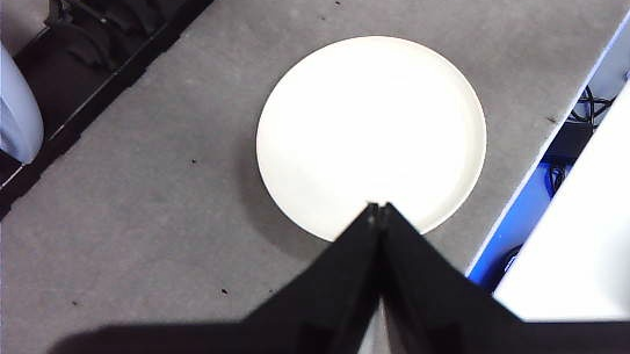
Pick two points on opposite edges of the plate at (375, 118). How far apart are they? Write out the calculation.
Actual span ≈ 20.4 cm
Edge pixels: (256, 146), (485, 126)
Span in the image = √((485 − 256)² + (146 − 126)²) = 230 px
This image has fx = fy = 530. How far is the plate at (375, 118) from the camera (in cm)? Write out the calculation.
Distance = focal length × actual span ÷ span in the image = 530 × 20.4 ÷ 230 = 47.0 cm
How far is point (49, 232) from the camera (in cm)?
46.6
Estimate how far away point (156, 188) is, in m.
0.478
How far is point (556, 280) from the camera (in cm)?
41.7
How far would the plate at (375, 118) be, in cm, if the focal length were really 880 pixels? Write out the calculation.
Distance = focal length × actual span ÷ span in the image = 880 × 20.4 ÷ 230 = 78.1 cm
